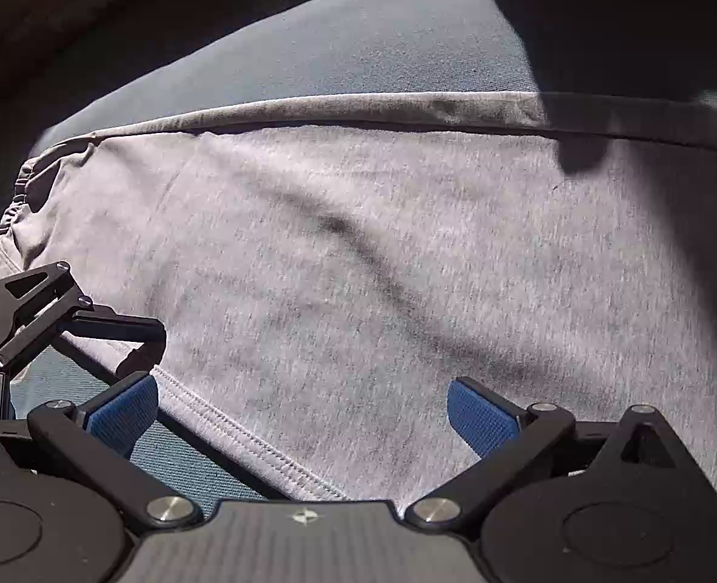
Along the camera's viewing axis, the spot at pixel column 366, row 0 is 11.5 inches out.
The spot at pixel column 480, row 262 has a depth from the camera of 7.5 inches.
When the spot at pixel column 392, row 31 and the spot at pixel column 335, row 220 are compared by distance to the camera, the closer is the spot at pixel column 335, row 220.
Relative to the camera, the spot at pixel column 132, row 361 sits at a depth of 9.1 inches.
